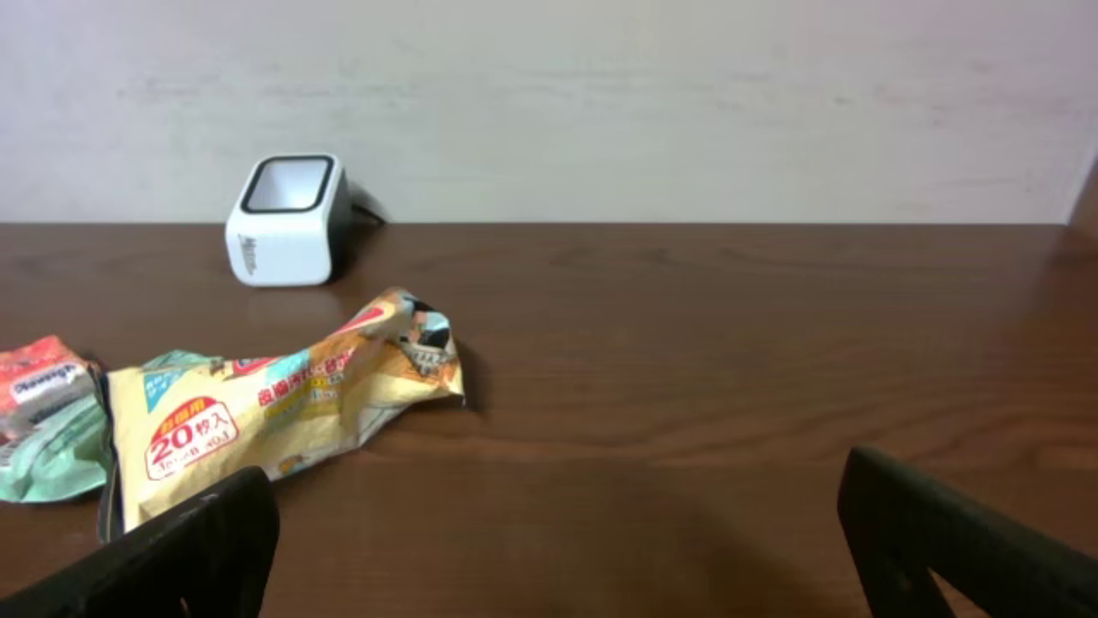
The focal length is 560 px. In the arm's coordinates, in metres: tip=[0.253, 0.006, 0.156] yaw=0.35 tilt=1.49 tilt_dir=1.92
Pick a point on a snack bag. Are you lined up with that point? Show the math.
Snack bag: at (215, 414)
Spot straight below the gripper: below the picture
Gap right in the picture ≈ -0.154 m
Gap up in the picture ≈ 0.131 m
Picture right, in the arm's axes = (cos(yaw), sin(yaw)) = (cos(0.35), sin(0.35)) = (0.939, 0.343)
Picture up, in the arm's axes = (-sin(yaw), cos(yaw)) = (-0.343, 0.939)
Move = gap right × picture right + gap up × picture up = -0.154 × (0.939, 0.343) + 0.131 × (-0.343, 0.939) = (-0.190, 0.070) m
Goal = tip + move = (0.253, 0.006) + (-0.190, 0.070) = (0.063, 0.076) m
Distance to move = √((-0.190)² + 0.070²) = 0.202 m
Lined up (within 0.02 m)? 0.202 ≥ 0.02, so no
